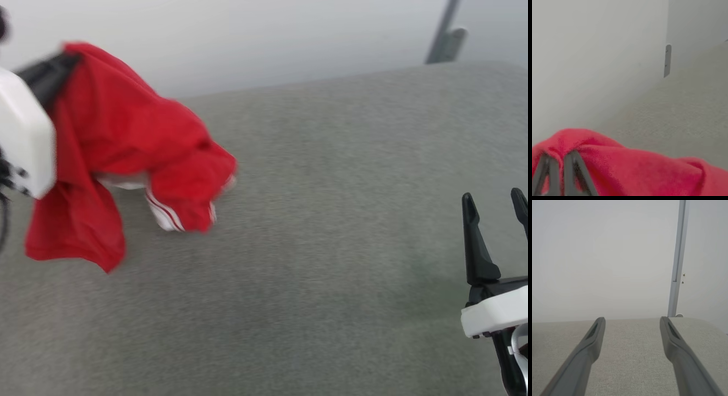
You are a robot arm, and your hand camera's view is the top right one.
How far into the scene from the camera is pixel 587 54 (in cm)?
56.9

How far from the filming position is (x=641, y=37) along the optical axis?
67.3cm

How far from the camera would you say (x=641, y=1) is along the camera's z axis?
62.3cm

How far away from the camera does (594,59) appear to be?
0.589 metres

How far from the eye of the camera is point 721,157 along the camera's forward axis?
454 millimetres

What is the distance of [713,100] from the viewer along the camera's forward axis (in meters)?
0.565

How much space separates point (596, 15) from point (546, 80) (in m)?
0.162

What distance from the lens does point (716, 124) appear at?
1.673 feet

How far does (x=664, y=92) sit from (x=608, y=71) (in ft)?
0.452

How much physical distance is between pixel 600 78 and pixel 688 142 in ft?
0.831

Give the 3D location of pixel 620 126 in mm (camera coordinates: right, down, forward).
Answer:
(-20, 54, 525)

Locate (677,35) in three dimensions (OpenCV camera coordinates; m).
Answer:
(0.131, -0.181, 0.844)

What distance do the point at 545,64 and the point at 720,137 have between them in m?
0.334

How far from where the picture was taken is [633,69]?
70.6 cm

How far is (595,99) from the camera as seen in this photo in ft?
2.126

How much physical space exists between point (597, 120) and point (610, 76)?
0.119 m

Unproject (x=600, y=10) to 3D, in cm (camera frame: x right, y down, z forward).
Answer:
(-6.0, -17.4, 54.6)

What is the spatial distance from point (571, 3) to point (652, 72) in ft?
1.110
